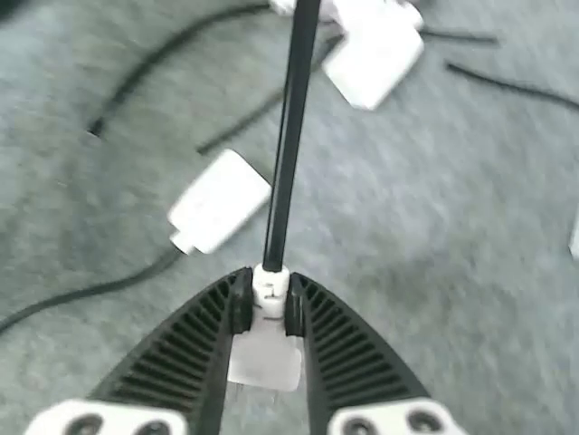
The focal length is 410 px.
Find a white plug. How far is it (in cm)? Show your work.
Pixel: (230, 190)
Edges: (175, 245), (252, 168)
Apparent size = sqrt((252 - 175)**2 + (245 - 168)**2) = 109 px
Actual size ~ 5.9 cm
Depth = focal length * actual size / apparent size = 410 * 5.9 / 109 = 22.2 cm
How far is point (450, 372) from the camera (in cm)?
23.0
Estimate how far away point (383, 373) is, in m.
0.09
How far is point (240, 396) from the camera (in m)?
0.22
